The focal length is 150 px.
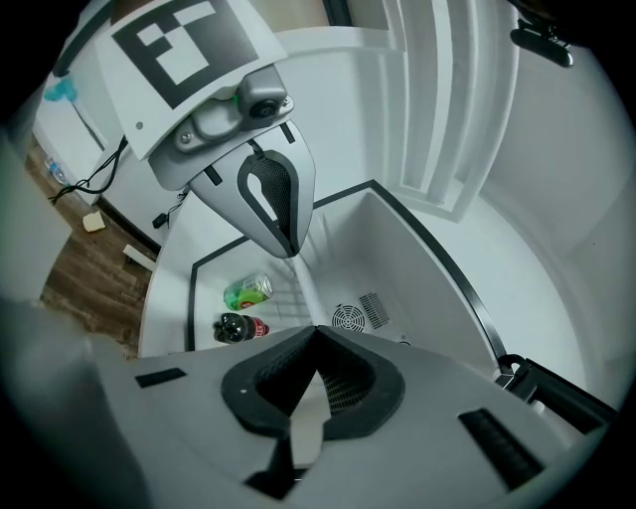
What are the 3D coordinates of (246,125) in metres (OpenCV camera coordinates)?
(-0.046, -0.083, 0.075)

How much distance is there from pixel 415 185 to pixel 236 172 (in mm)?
1296

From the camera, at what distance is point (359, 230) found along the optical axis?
345 mm

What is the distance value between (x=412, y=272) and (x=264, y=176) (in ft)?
0.88

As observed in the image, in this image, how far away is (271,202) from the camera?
138mm

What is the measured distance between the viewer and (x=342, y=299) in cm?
38.6

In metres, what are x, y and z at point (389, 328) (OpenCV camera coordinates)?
(0.173, 0.181, 0.320)

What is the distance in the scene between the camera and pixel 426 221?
82.6 centimetres

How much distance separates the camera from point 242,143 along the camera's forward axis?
0.265 feet

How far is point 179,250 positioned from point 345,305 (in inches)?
17.22

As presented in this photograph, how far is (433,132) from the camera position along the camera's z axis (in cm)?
60.0

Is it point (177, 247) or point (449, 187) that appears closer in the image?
point (177, 247)

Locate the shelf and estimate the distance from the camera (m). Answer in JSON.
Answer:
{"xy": [286, 289], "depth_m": 0.434}

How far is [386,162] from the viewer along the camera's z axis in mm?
858

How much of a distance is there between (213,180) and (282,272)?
32.2 cm

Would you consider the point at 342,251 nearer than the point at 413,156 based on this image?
Yes

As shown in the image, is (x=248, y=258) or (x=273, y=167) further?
(x=248, y=258)

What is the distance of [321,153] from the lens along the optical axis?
28.16 inches
